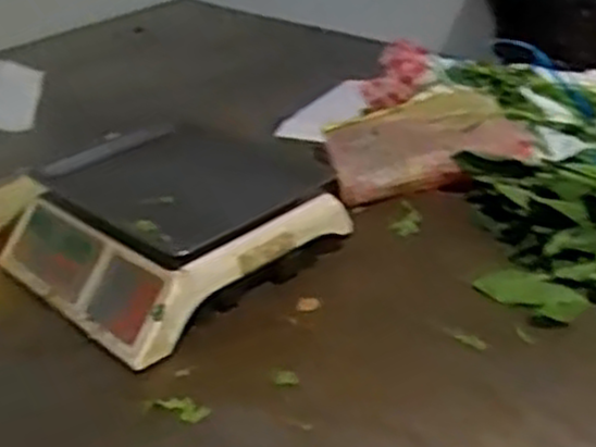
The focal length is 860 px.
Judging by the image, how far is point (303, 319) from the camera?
98.6 cm

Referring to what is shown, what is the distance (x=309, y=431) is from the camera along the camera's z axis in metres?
0.810

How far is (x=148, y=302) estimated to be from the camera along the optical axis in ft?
2.999

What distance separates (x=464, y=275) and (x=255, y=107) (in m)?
0.870

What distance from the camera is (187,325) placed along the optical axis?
95.2 cm

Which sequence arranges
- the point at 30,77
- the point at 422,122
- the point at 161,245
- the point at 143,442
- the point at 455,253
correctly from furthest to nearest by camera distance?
the point at 30,77 > the point at 422,122 > the point at 455,253 > the point at 161,245 > the point at 143,442

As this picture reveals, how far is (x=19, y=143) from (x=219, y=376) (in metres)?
1.018

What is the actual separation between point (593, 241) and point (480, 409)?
0.268 metres

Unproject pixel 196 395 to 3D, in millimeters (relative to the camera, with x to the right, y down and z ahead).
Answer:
(-102, 173, 871)

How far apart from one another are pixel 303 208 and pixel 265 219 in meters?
0.052

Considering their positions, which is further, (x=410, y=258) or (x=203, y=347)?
(x=410, y=258)

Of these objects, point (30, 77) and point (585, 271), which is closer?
point (585, 271)

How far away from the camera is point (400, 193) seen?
3.954 ft

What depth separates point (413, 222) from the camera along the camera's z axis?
1140 mm

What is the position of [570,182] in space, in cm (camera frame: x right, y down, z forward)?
(31.8, -4.8, 99.7)

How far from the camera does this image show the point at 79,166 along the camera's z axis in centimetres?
123.8

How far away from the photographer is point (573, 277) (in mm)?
957

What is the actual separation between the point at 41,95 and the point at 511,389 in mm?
1371

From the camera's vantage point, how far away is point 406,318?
0.964m

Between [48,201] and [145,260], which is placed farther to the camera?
[48,201]

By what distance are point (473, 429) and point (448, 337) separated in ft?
0.485

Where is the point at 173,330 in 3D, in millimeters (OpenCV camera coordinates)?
(-134, 115, 933)

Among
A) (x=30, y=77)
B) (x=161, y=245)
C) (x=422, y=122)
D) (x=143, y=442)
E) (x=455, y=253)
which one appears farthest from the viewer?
(x=30, y=77)
